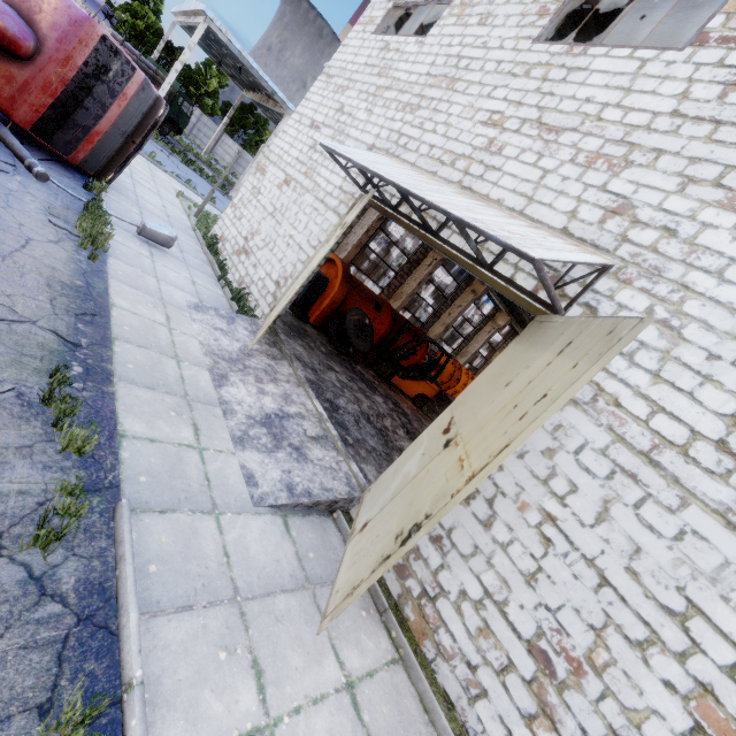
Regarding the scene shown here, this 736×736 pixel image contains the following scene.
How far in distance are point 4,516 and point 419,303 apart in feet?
160

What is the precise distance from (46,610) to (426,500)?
3014mm

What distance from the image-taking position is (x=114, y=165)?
10211 mm

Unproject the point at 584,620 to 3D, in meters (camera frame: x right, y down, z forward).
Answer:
(2.32, 2.70, 3.94)

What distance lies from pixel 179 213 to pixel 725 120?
15252mm

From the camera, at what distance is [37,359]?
13.7ft

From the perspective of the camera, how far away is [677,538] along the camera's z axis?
3.71m

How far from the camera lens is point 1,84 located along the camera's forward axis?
7.69 meters

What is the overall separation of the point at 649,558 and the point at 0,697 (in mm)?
5296

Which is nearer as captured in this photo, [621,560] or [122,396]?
[621,560]

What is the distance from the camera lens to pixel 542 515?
14.7 feet

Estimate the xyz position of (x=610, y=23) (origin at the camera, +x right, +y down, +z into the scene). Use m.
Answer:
(5.99, -8.53, 9.11)

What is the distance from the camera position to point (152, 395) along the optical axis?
16.5ft

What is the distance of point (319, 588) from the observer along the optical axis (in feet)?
14.5

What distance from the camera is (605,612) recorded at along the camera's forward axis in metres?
3.86

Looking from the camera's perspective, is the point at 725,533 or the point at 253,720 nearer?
the point at 253,720

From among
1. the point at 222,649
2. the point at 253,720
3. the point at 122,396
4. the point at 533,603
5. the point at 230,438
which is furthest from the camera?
the point at 230,438

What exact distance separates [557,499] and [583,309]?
98.7 inches

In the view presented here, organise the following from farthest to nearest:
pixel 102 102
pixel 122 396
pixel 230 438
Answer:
1. pixel 102 102
2. pixel 230 438
3. pixel 122 396

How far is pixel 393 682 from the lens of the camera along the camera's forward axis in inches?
162

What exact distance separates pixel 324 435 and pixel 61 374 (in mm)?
3998

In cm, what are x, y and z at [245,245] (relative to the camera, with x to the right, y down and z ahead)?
(-389, -389, 1168)

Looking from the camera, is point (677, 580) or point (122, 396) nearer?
point (677, 580)
